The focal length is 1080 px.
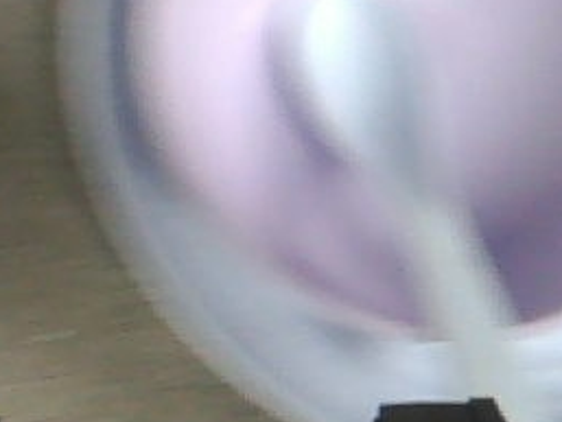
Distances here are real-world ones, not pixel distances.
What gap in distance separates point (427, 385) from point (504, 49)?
0.097 m

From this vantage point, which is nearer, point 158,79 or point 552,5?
point 158,79

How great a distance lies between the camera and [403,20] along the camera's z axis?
320mm

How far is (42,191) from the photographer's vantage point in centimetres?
30.7

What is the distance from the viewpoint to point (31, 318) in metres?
0.301

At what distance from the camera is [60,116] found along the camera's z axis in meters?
0.312

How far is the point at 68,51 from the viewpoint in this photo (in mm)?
316

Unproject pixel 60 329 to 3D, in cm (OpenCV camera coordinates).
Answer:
(-6.2, 3.3, 30.1)

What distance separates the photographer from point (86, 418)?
0.297 m

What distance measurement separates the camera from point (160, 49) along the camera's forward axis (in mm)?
277

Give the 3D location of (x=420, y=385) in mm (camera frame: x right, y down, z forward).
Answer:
(37, 47, 295)

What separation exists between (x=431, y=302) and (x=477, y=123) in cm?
6.6

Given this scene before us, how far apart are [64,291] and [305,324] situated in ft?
0.224

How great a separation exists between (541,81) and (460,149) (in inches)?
1.11

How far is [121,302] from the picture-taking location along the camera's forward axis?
0.304m

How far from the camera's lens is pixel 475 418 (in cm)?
10.3

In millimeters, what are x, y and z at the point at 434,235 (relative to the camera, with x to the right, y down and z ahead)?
(39, 6, 283)

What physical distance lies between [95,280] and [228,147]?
5.4cm

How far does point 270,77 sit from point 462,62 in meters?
0.057

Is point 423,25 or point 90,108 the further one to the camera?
point 423,25
